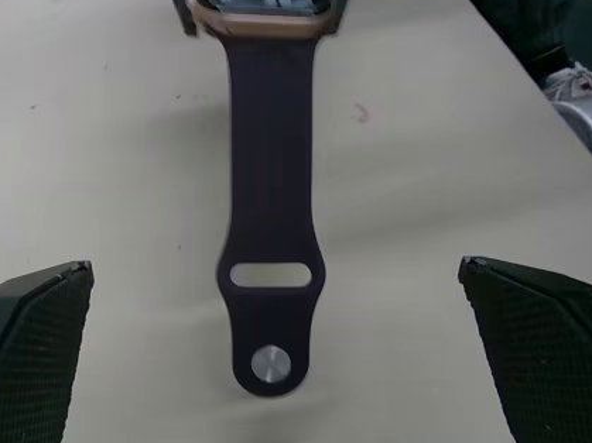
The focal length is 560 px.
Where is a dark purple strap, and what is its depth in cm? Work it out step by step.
Pixel: (270, 230)
Edges: (271, 40), (271, 395)
Size in pixels = 395 − 40 = 355 px
Actual size ≈ 8.8 cm
Distance = focal length × actual size / size in pixels = 560 × 8.8 / 355 = 13.9 cm
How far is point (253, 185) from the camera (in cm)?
13.7
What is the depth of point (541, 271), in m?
0.086
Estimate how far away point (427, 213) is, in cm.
19.3
